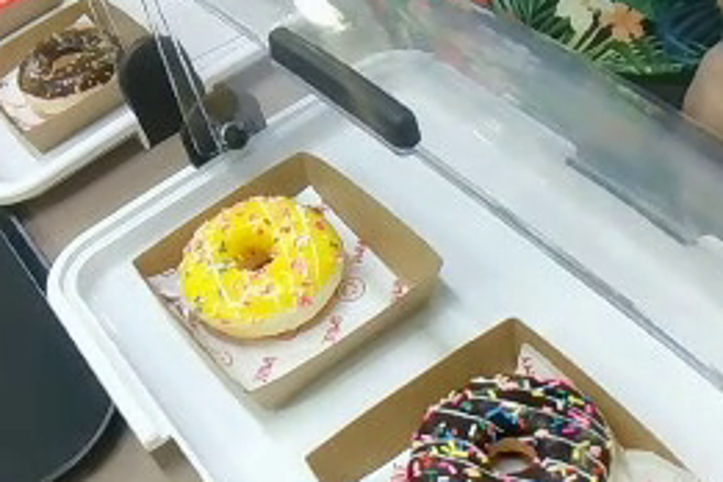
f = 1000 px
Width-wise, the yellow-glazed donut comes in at 0.093 m.
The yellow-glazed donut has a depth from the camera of 0.574 m.
